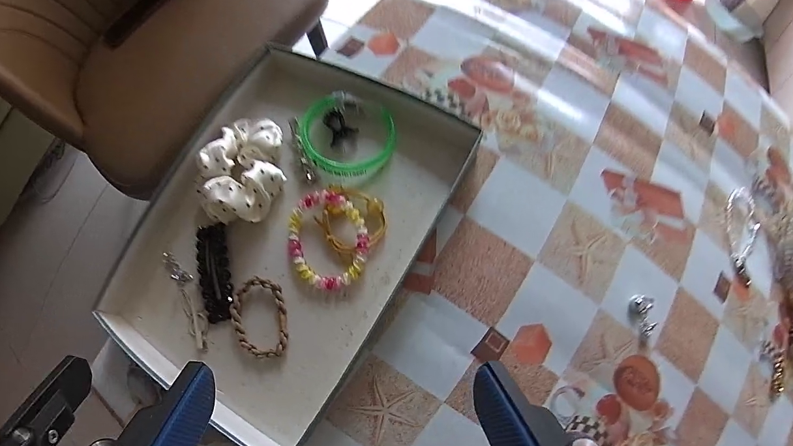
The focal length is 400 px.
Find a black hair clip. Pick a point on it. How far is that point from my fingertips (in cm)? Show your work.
Where the fingertips would meet: at (346, 374), depth ≈ 12.9 cm
Black hair clip: at (214, 257), depth ≈ 31.4 cm
Ahead = object depth - fingertip depth = 31.4 - 12.9 = 18.5 cm
Right of the fingertips ≈ -10.5 cm
Down from the fingertips ≈ -4.1 cm
Total distance = sqrt(ahead^2 + right^2 + down^2) = sqrt(18.5^2 + (-10.5)^2 + (-4.1)^2) = 21.7 cm
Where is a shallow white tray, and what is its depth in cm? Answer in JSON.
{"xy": [268, 402], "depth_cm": 29.4}
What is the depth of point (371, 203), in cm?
30.5
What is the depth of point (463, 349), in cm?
28.3
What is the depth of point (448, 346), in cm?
28.6
